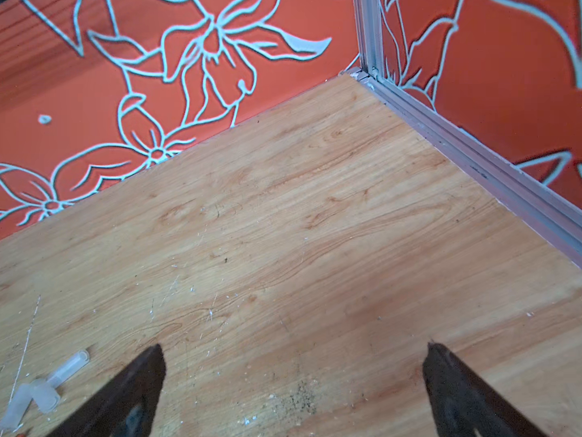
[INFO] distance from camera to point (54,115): 45.8 centimetres
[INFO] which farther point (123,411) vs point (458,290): point (458,290)
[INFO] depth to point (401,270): 25.5 centimetres
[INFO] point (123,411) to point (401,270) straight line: 23.2 centimetres
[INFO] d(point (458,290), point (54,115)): 62.7 centimetres
